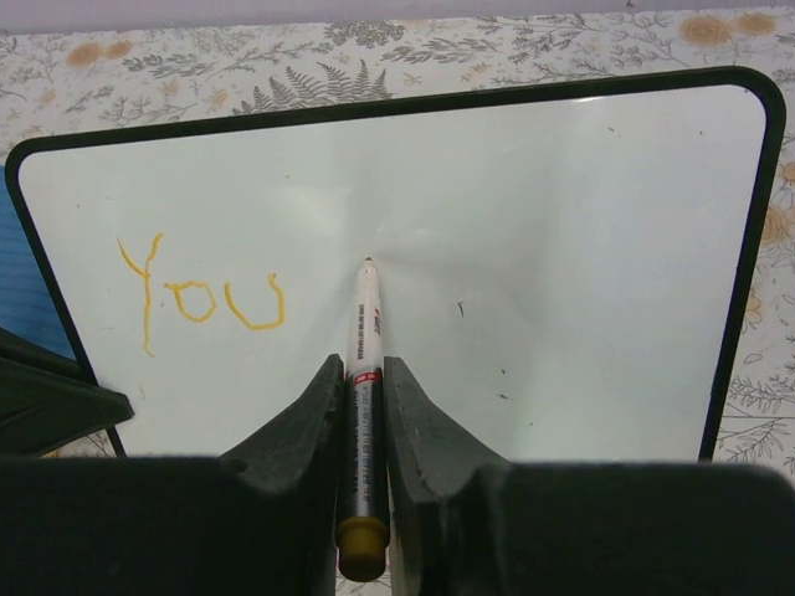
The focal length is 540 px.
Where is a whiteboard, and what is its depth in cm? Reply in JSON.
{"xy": [544, 205], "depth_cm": 21.5}
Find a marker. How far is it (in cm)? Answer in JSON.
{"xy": [362, 530], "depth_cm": 9.0}
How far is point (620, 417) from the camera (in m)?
0.26
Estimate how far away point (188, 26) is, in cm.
57.3
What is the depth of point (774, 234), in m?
0.36
